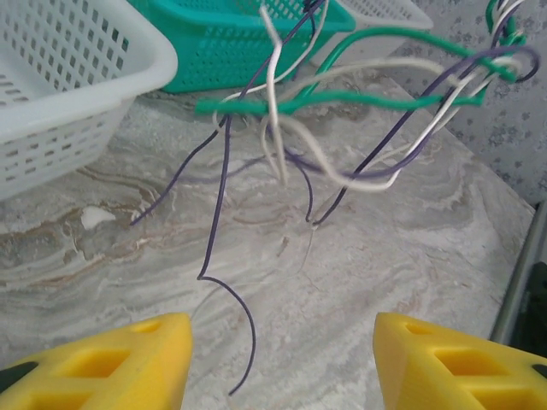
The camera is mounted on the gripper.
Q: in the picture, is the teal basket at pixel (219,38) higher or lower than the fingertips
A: Higher.
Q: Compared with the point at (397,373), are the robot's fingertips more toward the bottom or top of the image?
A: Top.
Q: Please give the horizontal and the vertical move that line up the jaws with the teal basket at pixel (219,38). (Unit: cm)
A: Left by 5.5 centimetres and up by 7.8 centimetres.
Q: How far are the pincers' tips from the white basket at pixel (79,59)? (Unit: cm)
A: 25.5 centimetres.
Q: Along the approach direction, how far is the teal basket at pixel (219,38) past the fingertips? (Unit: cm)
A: 25.6 centimetres.
